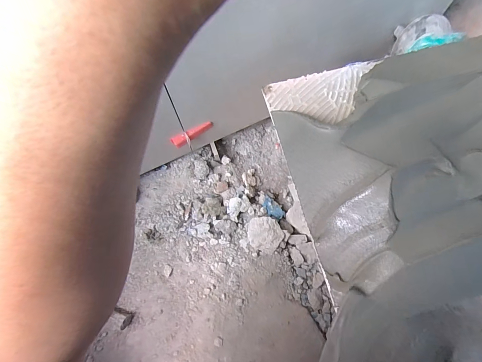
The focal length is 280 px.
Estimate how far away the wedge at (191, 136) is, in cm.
53.6
